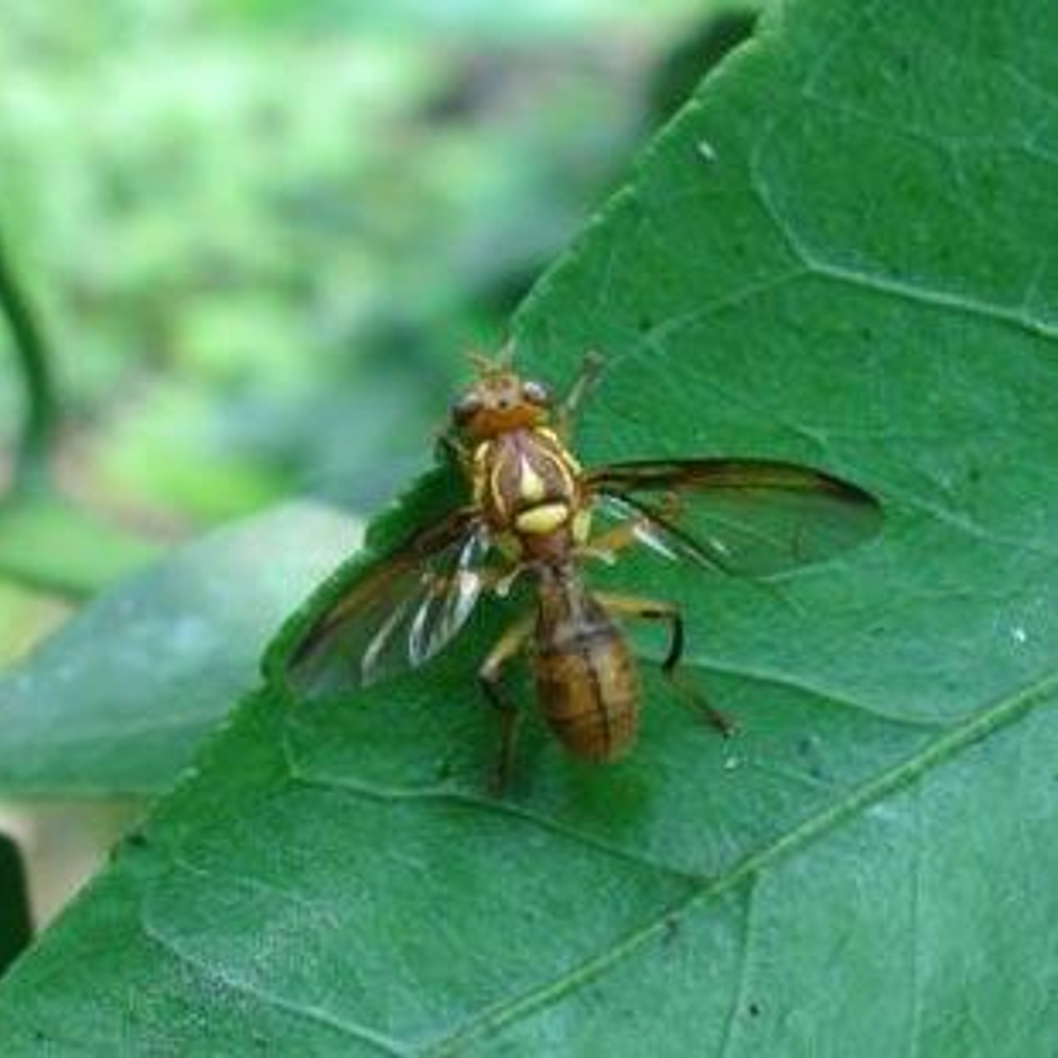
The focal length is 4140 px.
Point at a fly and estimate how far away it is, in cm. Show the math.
Pixel: (554, 551)
Opposite edges: (302, 639), (861, 489)
Apparent span = √((861 - 302)² + (639 - 489)²) = 579 px
Real span ≈ 1.1 cm
Depth = focal length × real span / apparent span = 4140 × 1.1 / 579 = 7.9 cm
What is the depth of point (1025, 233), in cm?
7.5
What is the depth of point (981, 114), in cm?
7.5
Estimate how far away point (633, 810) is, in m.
0.07
